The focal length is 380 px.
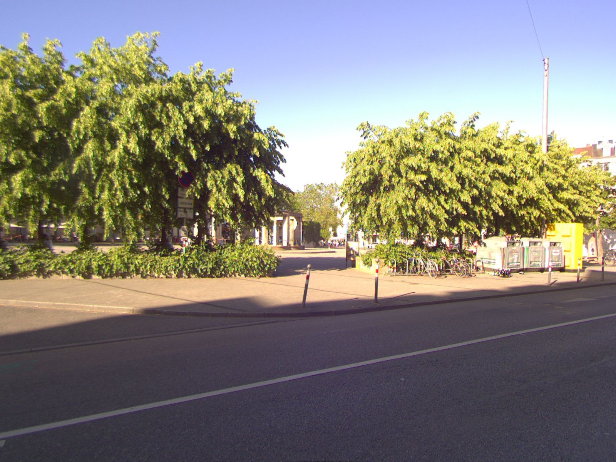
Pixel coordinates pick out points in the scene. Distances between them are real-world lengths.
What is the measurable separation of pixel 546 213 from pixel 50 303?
2104 cm

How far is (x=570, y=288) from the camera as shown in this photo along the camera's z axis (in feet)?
40.1

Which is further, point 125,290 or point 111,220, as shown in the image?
point 111,220

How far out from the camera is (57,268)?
42.5ft

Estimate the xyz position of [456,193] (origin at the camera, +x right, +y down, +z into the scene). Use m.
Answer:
(6.31, -1.52, 15.77)

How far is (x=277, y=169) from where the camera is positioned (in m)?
15.3

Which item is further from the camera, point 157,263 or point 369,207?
point 369,207

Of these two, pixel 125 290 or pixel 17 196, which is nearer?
pixel 125 290

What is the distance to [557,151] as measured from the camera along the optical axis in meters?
19.8

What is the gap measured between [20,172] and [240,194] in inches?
252

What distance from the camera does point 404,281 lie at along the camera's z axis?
13.0 metres

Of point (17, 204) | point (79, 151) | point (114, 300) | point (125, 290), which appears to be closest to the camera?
point (114, 300)

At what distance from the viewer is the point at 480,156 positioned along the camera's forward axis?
1722 cm

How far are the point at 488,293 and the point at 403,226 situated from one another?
5.65 meters

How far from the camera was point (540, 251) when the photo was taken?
17.6 meters

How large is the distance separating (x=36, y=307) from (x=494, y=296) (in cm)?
1146

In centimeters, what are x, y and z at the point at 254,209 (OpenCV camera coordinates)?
(-195, -75, 1410)

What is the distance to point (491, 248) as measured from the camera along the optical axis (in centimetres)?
1676

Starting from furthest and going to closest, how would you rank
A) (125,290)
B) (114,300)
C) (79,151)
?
1. (79,151)
2. (125,290)
3. (114,300)

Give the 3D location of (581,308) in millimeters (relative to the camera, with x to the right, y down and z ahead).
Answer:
(6222, 1696, 8336)

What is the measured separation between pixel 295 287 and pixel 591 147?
82.7 m

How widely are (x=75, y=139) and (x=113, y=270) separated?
4.27m

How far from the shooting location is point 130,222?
42.9 feet
